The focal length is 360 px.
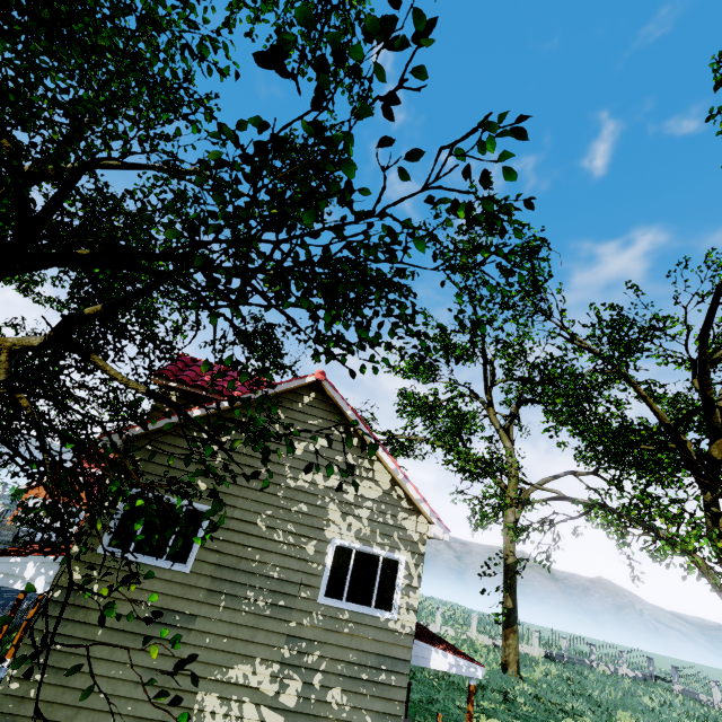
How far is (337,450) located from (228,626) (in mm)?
4544

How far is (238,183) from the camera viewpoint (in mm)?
2467

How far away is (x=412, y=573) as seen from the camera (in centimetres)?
925

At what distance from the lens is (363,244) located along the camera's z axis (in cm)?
339

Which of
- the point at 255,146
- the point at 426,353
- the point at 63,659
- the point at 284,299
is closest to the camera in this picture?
the point at 255,146

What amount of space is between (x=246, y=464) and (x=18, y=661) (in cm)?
683

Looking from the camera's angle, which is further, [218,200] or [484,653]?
[484,653]

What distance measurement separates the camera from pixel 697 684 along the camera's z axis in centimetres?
3862

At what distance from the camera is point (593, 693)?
2484 cm

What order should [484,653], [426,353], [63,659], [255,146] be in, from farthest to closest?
[484,653]
[63,659]
[426,353]
[255,146]

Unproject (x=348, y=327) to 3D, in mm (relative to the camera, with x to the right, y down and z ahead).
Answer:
(-142, -365, 3963)

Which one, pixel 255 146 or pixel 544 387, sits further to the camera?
pixel 544 387

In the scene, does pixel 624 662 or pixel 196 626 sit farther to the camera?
pixel 624 662

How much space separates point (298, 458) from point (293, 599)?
320 cm

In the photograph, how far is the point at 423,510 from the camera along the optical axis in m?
9.73

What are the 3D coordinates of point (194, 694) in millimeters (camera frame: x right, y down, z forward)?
(-3394, 6800, 7363)

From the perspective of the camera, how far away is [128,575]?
3.20 m

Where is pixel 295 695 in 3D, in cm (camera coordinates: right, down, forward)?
(-142, 718, 775)

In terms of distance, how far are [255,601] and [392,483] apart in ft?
14.0

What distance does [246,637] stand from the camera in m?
7.91

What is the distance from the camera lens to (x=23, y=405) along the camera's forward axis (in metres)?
3.34

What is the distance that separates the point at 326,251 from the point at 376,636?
30.9 ft

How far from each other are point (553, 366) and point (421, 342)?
93.5 feet
